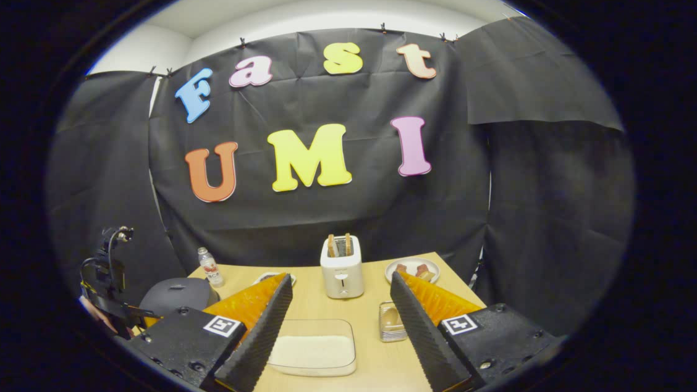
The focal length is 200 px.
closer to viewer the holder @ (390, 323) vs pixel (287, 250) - the holder @ (390, 323)
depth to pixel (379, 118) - 889 mm
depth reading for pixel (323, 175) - 898 mm
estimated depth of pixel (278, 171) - 873 mm
